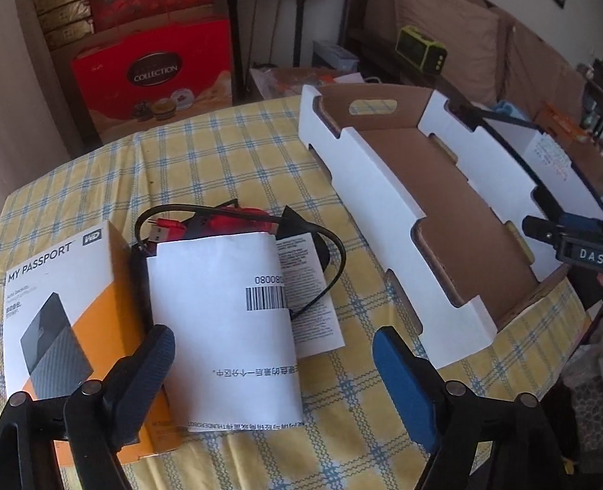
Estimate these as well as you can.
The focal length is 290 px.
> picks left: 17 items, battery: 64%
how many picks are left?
17 items
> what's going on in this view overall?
A gripper is reaching over a table covered with a yellow and blue checked cloth. A WD My Passport box, a white paper with a barcode and a black cable are in front, with an open white cardboard tray to the right. A red box marked Collection sits behind the table.
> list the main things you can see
hard-drive box, printed papers, black cable, open white cardboard tray, checked cloth, red Collection box, gripper fingers
> Depth reading at the orange-and-white hard-drive box at pixel <57, 306>?
about 11.7 centimetres
> Less than 11 centimetres between the lens and the white barcoded paper at pixel <229, 325>?
no
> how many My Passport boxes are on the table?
one
